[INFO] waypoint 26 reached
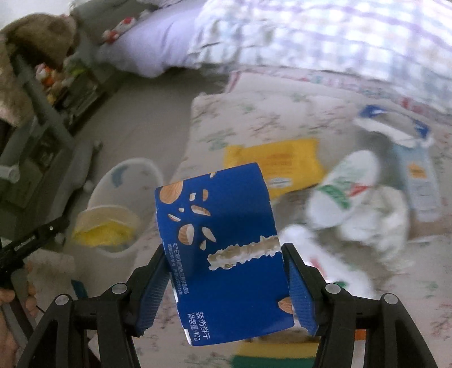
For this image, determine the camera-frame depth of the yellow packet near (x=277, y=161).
around 0.219 m
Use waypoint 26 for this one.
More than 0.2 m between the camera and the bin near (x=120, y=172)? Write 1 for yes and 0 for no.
1
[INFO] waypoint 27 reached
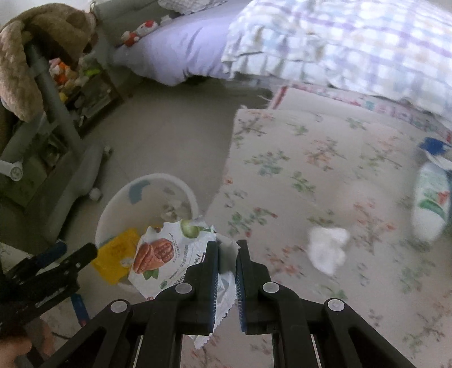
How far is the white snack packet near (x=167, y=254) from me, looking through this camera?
around 0.121 m
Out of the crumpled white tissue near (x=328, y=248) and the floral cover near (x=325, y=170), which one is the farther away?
the floral cover
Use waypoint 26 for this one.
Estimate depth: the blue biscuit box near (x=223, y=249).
around 0.088 m
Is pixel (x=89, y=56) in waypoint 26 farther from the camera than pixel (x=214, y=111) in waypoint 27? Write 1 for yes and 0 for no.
1
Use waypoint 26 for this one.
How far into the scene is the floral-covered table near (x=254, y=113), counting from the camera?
around 0.310 m
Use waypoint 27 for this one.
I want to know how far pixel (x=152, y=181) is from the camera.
around 0.332 m
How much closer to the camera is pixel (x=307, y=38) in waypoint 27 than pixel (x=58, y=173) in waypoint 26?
0.581 m
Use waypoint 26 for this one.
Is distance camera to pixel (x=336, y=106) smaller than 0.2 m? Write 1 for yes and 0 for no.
0
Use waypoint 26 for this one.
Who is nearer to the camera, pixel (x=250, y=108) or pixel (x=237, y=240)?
pixel (x=237, y=240)
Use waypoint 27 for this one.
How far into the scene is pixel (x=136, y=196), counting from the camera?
around 0.348 m
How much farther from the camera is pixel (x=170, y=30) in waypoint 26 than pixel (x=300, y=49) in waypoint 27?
0.273 m
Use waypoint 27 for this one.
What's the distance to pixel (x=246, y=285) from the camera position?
around 0.069 m
